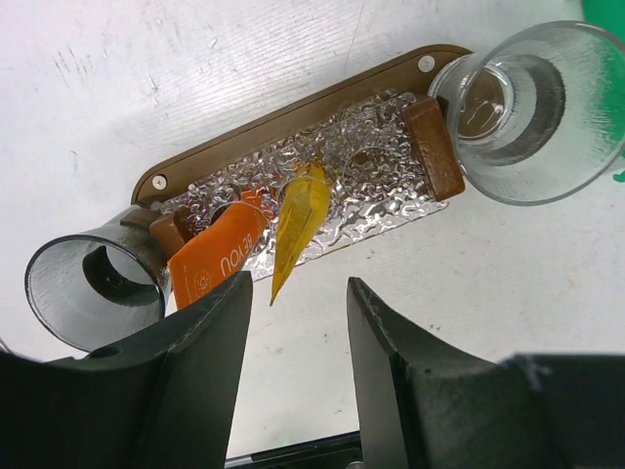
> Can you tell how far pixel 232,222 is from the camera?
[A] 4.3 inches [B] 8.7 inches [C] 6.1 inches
B
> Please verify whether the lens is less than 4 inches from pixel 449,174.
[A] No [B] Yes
A
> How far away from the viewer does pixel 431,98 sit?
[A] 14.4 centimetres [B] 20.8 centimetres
B
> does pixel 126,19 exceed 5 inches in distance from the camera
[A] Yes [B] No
A
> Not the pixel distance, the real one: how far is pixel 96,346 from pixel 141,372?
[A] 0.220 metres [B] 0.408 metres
A
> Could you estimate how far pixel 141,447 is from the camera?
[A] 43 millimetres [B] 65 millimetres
B
